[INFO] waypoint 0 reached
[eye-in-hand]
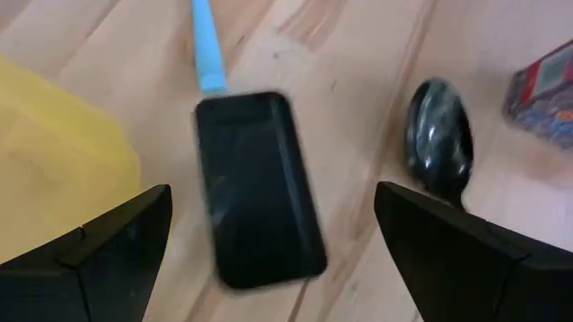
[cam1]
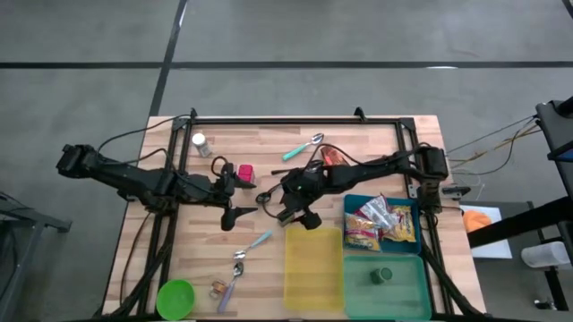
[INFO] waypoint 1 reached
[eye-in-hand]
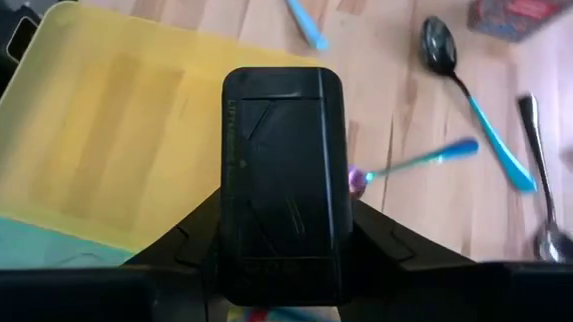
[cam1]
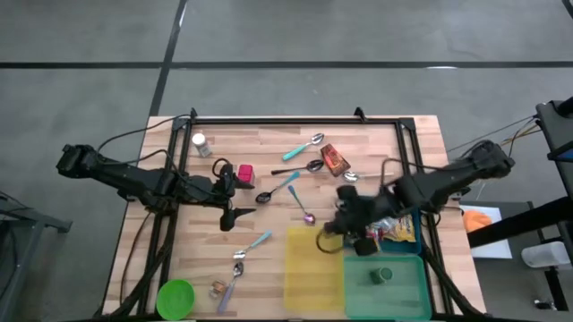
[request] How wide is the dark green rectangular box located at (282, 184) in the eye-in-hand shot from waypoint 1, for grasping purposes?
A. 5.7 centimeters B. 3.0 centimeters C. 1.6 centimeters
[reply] B.
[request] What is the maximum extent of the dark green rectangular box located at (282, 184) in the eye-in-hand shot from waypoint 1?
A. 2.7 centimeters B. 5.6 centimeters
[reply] B.
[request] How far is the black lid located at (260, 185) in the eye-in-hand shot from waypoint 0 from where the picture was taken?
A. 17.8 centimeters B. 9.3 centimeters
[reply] B.
